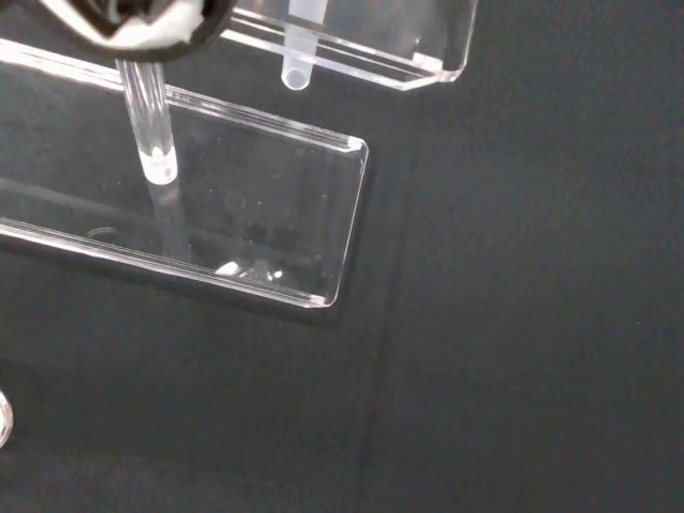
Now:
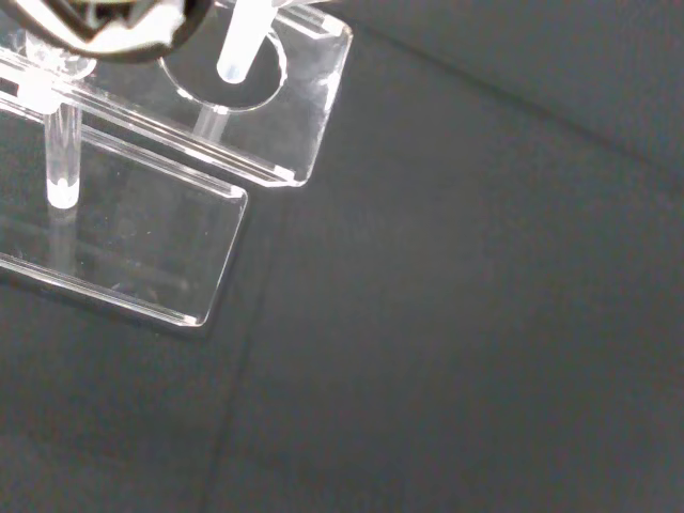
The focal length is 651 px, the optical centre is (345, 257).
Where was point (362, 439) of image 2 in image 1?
[543, 431]
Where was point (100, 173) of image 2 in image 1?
[199, 140]
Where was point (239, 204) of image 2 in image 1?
[360, 158]
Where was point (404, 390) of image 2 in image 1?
[589, 367]
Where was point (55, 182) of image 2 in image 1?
[148, 153]
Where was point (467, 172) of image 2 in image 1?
[637, 88]
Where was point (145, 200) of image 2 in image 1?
[253, 166]
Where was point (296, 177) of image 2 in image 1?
[446, 67]
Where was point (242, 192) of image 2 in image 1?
[361, 144]
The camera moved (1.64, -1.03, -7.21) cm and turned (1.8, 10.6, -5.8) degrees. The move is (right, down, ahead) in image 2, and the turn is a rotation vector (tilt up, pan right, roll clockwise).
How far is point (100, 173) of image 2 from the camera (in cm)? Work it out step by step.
Same point in image 1: (199, 140)
Lens distortion: small
With the camera's turn undone = (199, 140) rotated by (-1.8, -10.6, 5.8) degrees = (80, 133)
Disparity in y = 133 - 173 = -40 px
Pixels from centre = 133 - 257 = -124 px
Depth = (focal length × move down - pixels from centre × move ahead) / disparity = (651 × (-1.03) - (-124) × (-7.21)) / (-40) = (-670.53 - 894.04) / (-40) = -1564.57 / (-40) = 39.1 cm
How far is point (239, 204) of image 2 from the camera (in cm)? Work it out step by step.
Same point in image 1: (360, 158)
Lens distortion: small
With the camera's turn undone = (360, 158) rotated by (-1.8, -10.6, 5.8) degrees = (248, 174)
Disparity in y = 174 - 204 = -30 px
Pixels from centre = 174 - 257 = -83 px
Depth = (focal length × move down - pixels from centre × move ahead) / disparity = (651 × (-1.03) - (-83) × (-7.21)) / (-30) = (-670.53 - 598.43) / (-30) = -1268.96 / (-30) = 42.3 cm
